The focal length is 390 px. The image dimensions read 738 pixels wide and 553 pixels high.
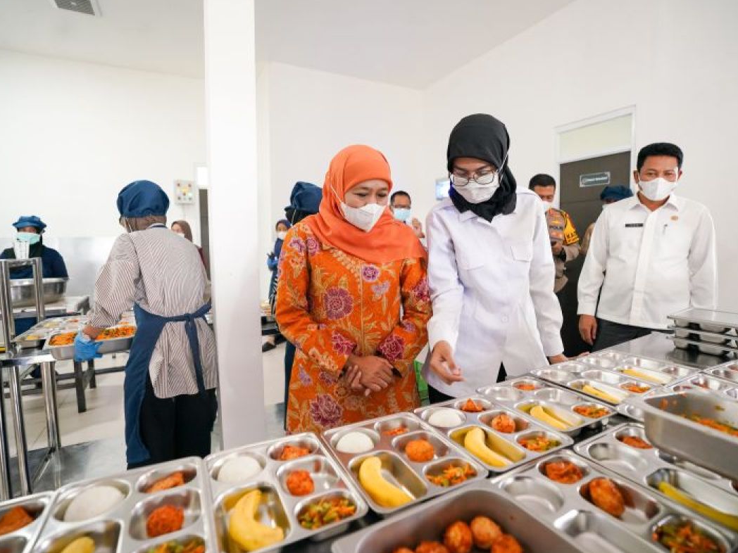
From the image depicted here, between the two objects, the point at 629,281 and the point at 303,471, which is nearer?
the point at 303,471

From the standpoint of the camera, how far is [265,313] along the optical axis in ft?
9.90

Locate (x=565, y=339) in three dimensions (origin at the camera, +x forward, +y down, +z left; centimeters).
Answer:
(426, 69, -217)

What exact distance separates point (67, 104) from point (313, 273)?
675 cm

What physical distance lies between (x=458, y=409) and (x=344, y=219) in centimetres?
83

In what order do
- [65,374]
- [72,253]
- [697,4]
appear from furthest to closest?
[72,253] > [65,374] > [697,4]

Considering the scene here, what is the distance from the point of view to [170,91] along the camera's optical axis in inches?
262

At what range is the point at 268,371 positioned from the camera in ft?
16.7

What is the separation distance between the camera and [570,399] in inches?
49.0

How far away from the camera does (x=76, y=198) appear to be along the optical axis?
20.4 feet

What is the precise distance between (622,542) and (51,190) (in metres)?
7.67

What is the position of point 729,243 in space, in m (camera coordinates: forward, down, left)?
(3.23, -0.28, -3.05)

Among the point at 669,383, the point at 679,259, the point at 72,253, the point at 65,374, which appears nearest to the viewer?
the point at 669,383

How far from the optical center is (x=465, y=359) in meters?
1.60

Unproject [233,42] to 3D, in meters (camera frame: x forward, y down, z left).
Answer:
(1.74, -1.02, 0.59)

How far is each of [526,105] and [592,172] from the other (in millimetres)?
1316

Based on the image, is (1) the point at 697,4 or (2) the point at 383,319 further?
(1) the point at 697,4

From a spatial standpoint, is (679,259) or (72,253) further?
(72,253)

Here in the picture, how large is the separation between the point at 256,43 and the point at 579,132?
4.39 meters

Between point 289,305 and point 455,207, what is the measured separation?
2.57ft

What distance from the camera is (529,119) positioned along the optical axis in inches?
199

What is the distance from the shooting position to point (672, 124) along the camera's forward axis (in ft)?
11.6

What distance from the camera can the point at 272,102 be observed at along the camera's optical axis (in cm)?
605
